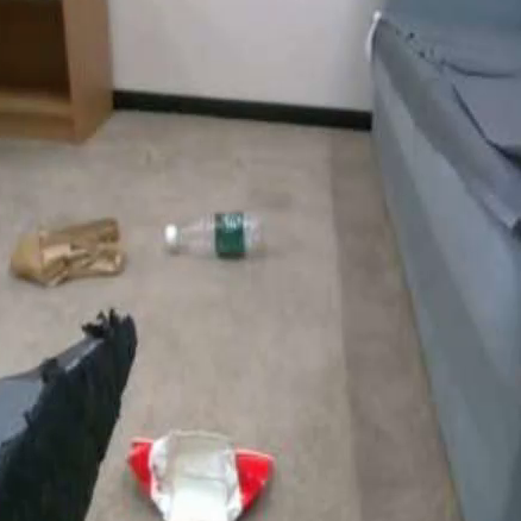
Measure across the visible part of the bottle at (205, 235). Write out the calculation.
Physical span ≈ 17.7 cm
Edges: (164, 235), (259, 235)
Span in pixels = 259 - 164 = 95 px
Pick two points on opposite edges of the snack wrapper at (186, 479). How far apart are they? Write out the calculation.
Physical span ≈ 13.8 cm
Edges: (132, 472), (262, 489)
Span in pixels = √((262 - 132)² + (489 - 472)²) = 131 px
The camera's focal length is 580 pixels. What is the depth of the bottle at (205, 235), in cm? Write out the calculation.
Depth = focal length · physical span / span in pixels = 580 · 17.7 / 95 = 108.1 cm
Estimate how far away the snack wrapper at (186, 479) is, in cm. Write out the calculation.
Depth = focal length · physical span / span in pixels = 580 · 13.8 / 131 = 61.1 cm
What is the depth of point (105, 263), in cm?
101.1
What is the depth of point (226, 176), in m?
1.43
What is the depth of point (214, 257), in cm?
109.2
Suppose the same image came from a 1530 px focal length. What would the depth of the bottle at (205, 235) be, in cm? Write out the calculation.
Depth = focal length · physical span / span in pixels = 1530 · 17.7 / 95 = 285.1 cm
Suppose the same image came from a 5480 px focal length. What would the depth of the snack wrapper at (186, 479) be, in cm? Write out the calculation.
Depth = focal length · physical span / span in pixels = 5480 · 13.8 / 131 = 577.3 cm
